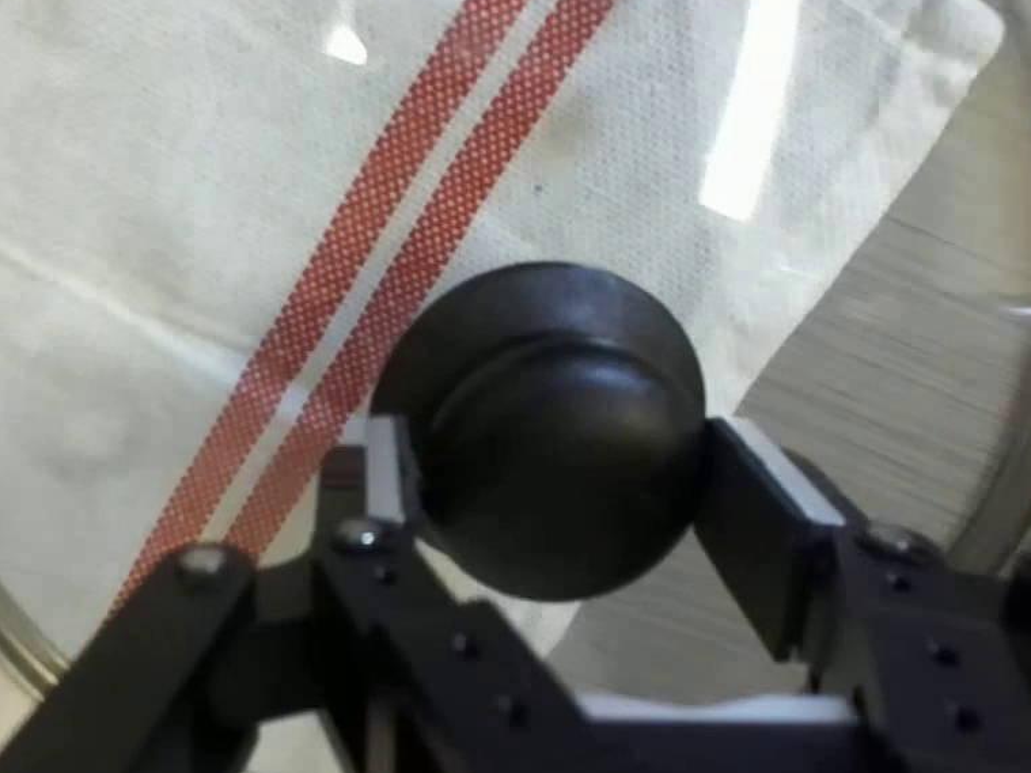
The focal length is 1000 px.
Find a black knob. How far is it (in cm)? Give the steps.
Location: (565, 463)
Endpoints: (491, 271), (616, 588)
Size in pixels = sqrt((616 - 491)**2 + (588 - 271)**2) = 341 px
True size ~ 5.6 cm
Depth = focal length * true size / size in pixels = 1000 * 5.6 / 341 = 16.4 cm
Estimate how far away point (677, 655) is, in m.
0.245
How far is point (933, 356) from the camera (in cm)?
22.0
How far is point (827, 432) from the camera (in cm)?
22.5
